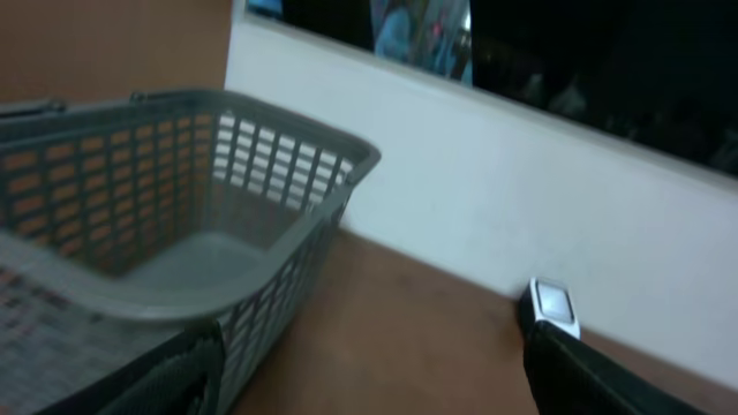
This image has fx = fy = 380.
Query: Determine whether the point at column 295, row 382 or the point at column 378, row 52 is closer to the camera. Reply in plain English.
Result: Of the point at column 295, row 382 and the point at column 378, row 52, the one in front from the camera's view is the point at column 295, row 382.
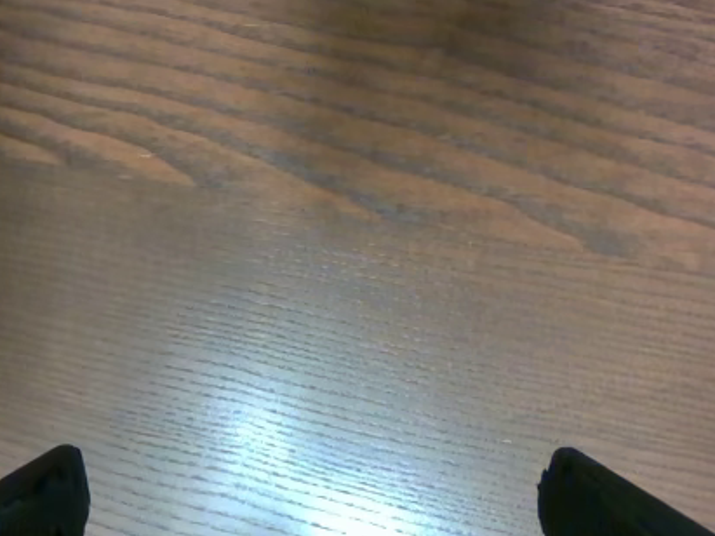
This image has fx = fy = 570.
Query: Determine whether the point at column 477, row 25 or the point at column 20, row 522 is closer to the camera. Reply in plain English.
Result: Of the point at column 477, row 25 and the point at column 20, row 522, the one in front from the camera's view is the point at column 20, row 522.
